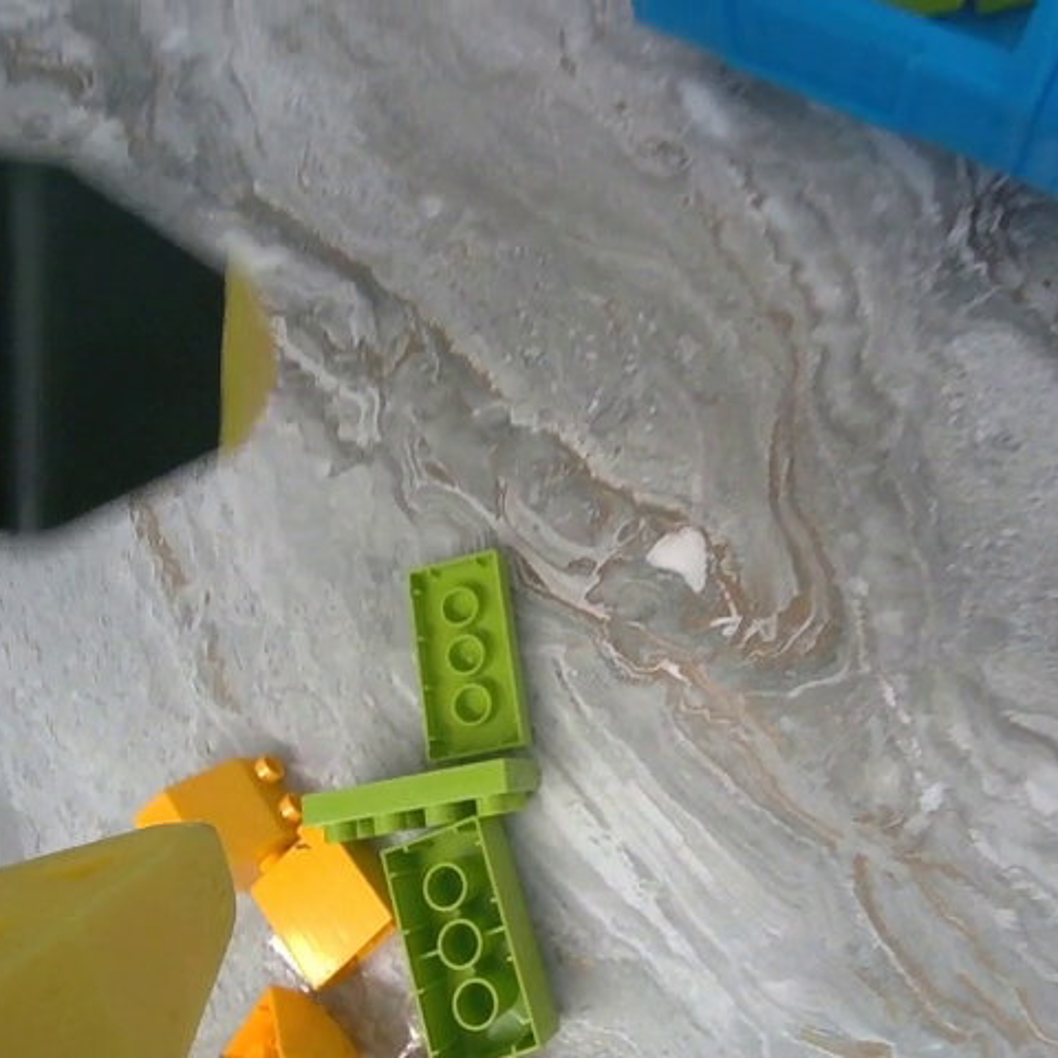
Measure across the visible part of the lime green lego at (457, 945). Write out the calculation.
Actual span ~ 3.6 cm
Edges: (408, 958), (532, 928)
Span in pixels = sqrt((532 - 408)**2 + (958 - 928)**2) = 128 px
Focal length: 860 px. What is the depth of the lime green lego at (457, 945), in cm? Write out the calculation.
Depth = focal length * actual span / span in pixels = 860 * 3.6 / 128 = 24.2 cm
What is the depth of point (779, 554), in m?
0.28
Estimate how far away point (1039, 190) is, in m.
0.30
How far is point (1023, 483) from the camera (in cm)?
27.0
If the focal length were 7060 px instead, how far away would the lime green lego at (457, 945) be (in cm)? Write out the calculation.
Depth = focal length * actual span / span in pixels = 7060 * 3.6 / 128 = 198.6 cm
